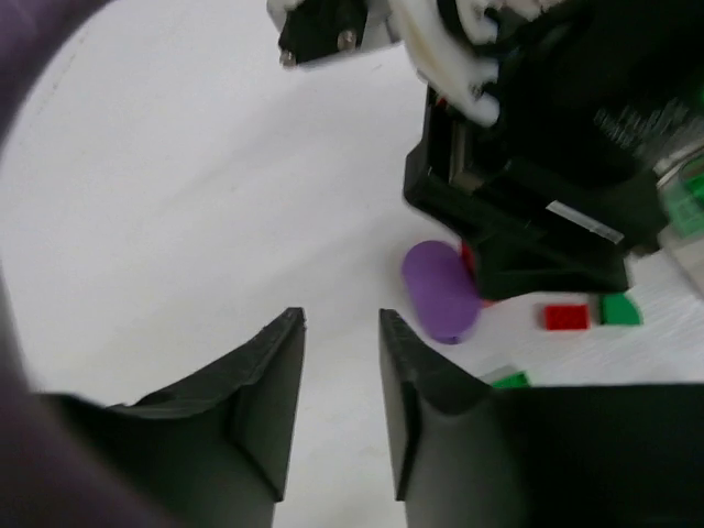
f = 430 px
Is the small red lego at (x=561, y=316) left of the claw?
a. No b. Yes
a
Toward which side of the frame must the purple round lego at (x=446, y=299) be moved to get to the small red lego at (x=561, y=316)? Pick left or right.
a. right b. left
a
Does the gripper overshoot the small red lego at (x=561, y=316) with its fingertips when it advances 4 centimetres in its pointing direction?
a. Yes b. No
b
